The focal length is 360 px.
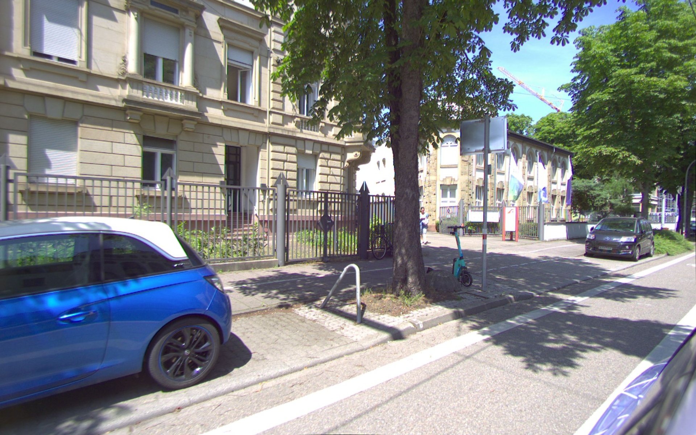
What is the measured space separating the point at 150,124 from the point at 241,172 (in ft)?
15.4

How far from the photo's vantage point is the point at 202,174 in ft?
45.3

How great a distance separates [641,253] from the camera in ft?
50.6

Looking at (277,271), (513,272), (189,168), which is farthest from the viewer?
(189,168)

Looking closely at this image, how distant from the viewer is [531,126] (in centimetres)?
5067

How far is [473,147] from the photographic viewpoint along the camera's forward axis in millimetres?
7525

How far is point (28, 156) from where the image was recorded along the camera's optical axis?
10.6 m

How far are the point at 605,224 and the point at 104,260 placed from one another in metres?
18.3

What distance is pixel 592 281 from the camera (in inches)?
343

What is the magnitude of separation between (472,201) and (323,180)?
43.2 ft

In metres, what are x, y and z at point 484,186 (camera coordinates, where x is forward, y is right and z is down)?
(27.29, 10.68, -1.97)

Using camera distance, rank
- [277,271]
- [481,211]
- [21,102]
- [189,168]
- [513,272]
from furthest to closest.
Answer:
[481,211], [189,168], [21,102], [513,272], [277,271]

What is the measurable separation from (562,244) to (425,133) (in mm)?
14475

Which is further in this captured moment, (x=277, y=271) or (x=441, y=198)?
(x=441, y=198)

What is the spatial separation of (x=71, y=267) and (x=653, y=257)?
1850 cm

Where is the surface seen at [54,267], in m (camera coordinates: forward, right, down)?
(2.83, -2.27, 0.41)

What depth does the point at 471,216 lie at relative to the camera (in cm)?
2176

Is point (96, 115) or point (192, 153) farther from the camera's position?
point (192, 153)

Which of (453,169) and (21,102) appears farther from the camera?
(453,169)

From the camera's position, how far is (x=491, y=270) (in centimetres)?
986

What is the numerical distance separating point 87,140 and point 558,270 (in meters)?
14.9

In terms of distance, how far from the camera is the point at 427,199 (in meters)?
26.7

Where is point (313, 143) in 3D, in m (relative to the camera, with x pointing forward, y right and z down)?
(16.89, -1.38, -3.16)
